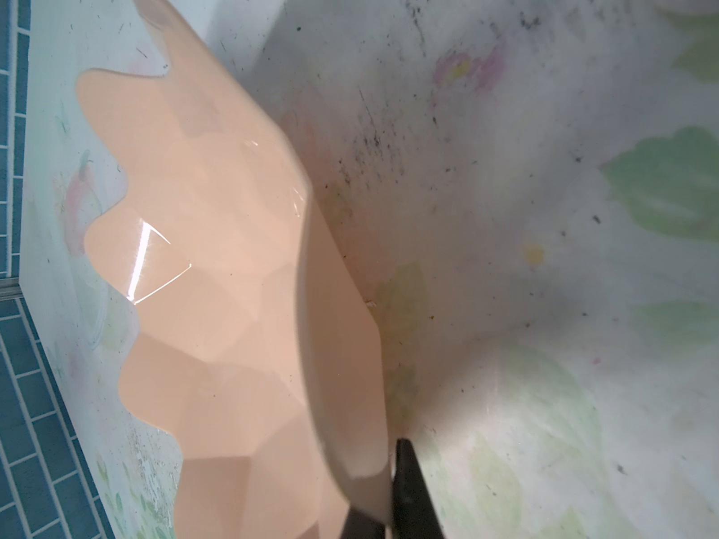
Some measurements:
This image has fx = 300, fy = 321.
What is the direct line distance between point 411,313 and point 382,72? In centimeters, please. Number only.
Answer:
10.2
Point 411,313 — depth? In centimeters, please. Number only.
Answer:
14.2
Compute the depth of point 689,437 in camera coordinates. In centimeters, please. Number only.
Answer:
8.5
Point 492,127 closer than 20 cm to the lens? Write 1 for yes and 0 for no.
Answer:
1
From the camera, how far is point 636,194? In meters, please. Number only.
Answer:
0.087
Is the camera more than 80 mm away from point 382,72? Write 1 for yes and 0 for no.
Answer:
1
